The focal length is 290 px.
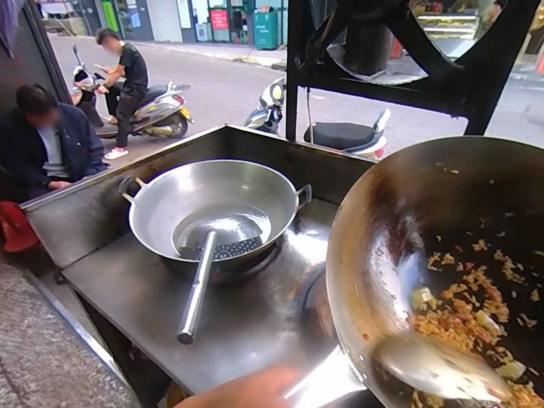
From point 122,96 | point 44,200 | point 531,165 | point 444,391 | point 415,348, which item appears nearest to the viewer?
point 444,391

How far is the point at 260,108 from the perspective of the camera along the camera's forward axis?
252.0cm

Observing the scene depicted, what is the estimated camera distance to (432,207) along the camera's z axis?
17.28 inches

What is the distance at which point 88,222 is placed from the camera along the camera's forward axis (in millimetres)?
718

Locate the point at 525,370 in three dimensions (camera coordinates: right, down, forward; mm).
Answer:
(304, 199, 350)

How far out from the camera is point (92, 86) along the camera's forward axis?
228.8cm

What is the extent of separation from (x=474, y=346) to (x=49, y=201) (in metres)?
0.784

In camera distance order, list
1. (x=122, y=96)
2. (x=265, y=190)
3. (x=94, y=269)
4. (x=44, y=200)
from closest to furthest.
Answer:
(x=44, y=200), (x=94, y=269), (x=265, y=190), (x=122, y=96)

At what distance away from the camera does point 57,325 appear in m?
1.336

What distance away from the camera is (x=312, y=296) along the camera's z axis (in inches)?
24.85

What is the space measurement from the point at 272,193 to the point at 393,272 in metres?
0.469

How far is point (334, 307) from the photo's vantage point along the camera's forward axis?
347 mm

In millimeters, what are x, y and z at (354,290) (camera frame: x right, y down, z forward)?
(109, 114, 386)

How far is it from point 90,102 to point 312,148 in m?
2.363

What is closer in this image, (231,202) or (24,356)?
(231,202)

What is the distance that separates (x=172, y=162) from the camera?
829 mm

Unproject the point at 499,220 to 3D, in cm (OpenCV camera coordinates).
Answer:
(32.4, 2.3, 41.6)

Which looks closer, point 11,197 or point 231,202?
point 231,202

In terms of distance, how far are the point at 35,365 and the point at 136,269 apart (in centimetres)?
92.8

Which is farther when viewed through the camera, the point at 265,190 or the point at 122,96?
the point at 122,96

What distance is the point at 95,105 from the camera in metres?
2.465

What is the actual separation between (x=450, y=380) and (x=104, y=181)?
0.747 metres

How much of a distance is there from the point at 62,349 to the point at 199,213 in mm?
1025
